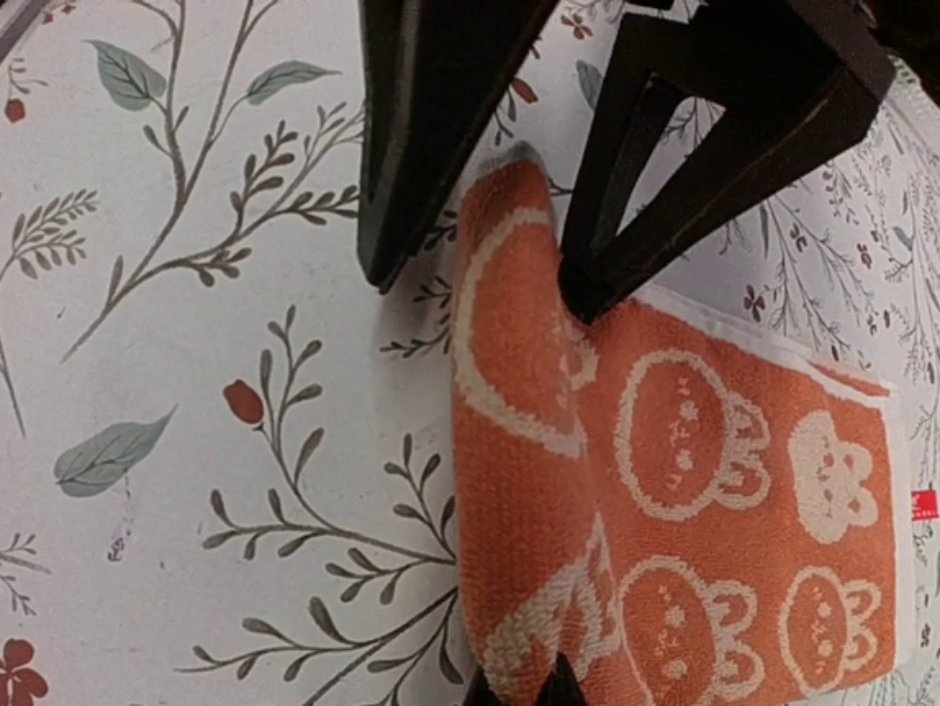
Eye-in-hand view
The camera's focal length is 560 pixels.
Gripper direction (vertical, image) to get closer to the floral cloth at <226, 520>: up.
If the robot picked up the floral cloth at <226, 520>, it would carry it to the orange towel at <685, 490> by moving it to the right in the frame.
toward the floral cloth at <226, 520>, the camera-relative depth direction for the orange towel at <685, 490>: closer
